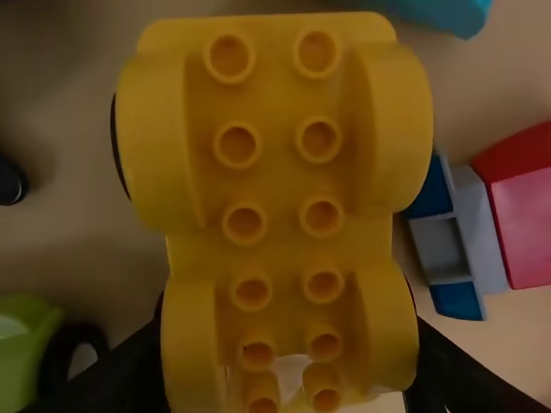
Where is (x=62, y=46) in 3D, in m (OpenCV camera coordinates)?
(-0.052, -0.038, 0.078)

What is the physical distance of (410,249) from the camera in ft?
0.330

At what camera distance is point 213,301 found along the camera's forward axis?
6.9cm

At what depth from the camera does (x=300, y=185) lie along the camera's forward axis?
0.069 metres

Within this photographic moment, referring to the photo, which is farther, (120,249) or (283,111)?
(120,249)

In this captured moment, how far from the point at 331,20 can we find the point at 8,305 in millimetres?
101

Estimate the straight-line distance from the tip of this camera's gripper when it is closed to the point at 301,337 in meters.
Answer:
0.019

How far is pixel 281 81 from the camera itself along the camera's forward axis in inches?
2.48

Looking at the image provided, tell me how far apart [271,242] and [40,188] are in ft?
0.204

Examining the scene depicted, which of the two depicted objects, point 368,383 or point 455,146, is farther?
point 455,146

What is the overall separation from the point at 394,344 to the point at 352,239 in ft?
0.076

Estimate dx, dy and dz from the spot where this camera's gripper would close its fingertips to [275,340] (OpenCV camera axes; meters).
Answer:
(-0.002, -0.005, -0.018)

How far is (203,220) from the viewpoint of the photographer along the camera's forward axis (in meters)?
0.066

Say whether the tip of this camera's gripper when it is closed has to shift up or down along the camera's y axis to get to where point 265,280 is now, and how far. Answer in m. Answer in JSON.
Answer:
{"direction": "up", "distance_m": 0.019}

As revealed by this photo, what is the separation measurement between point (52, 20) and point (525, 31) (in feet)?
0.391

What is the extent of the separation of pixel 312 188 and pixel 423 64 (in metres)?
0.050

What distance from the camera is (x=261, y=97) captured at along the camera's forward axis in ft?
0.208

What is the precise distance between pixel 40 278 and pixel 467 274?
116mm

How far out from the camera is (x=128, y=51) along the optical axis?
0.080 m

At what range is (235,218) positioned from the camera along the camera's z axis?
68 mm

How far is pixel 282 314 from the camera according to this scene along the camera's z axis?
7.6 cm

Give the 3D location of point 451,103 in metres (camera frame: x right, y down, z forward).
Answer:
(0.046, -0.029, 0.092)

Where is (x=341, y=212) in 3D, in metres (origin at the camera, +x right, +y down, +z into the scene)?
(0.012, 0.000, 0.068)

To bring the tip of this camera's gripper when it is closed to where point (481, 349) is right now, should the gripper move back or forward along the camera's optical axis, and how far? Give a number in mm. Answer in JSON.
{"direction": "forward", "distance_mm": 20}

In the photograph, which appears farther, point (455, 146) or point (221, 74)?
point (455, 146)
